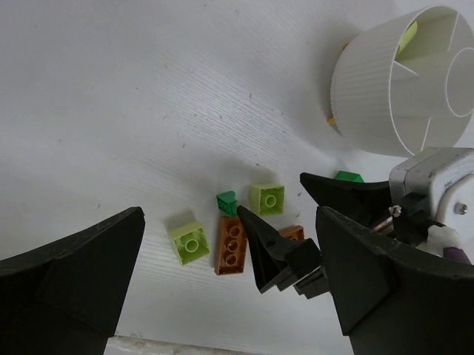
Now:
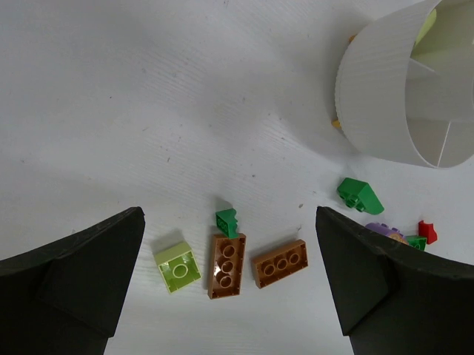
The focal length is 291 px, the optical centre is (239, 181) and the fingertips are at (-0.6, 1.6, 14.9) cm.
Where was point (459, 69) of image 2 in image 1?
[436, 71]
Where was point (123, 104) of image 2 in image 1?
[146, 94]
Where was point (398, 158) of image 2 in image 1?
[386, 149]
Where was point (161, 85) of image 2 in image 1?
[180, 79]
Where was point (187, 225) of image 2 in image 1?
[198, 206]
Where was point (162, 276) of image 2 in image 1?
[175, 249]
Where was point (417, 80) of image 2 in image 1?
[401, 80]
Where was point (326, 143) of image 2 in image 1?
[323, 138]
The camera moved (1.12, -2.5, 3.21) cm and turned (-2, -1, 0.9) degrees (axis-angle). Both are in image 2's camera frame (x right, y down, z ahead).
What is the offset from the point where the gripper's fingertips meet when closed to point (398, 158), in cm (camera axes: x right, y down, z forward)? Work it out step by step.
Match in image 1: (386, 149)
Lens distortion: small
With the camera's turn undone = (386, 149) rotated by (2, 1, -0.9) degrees = (393, 136)
Shift in y = 136 − 158 = -22 px
Pixels from centre = 136 − 181 = -45 px
Depth = (focal length × move down − pixels from centre × move ahead) / shift = (291 × (-2.5) − (-45) × 3.21) / (-22) = (-727.5 − (-144.45)) / (-22) = -583.05 / (-22) = 26.5 cm
Right of the camera ≈ 14.7 cm
Down from the camera ≈ -2.1 cm
Offset = (right, down, depth) − fingertips = (14.7, -2.1, 26.5) − (-0.6, 1.6, 14.9) = (15.3, -3.7, 11.6) cm
Would the fingertips close on that exact spot? no
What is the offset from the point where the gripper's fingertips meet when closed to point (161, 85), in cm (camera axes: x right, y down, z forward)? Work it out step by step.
Match in image 1: (180, 79)
Lens distortion: small
With the camera's turn undone = (180, 79) rotated by (2, 1, -0.9) degrees = (183, 69)
Shift in x = 183 − 161 = 22 px
Pixels from centre = 183 − 239 = -56 px
Depth = (focal length × move right − pixels from centre × move ahead) / shift = (291 × 1.12 − (-56) × 3.21) / 22 = (325.92 − (-179.76)) / 22 = 505.68 / 22 = 23.0 cm
Right of the camera = (x − centre x) × depth / focal length = (161 − 239) × 23.0 / 291 = -6.2 cm
Down from the camera = (y − centre y) × depth / focal length = (85 − 181) × 23.0 / 291 = -7.6 cm
Offset = (right, down, depth) − fingertips = (-6.2, -7.6, 23.0) − (-0.6, 1.6, 14.9) = (-5.6, -9.2, 8.1) cm
Would the fingertips close on that exact spot? no
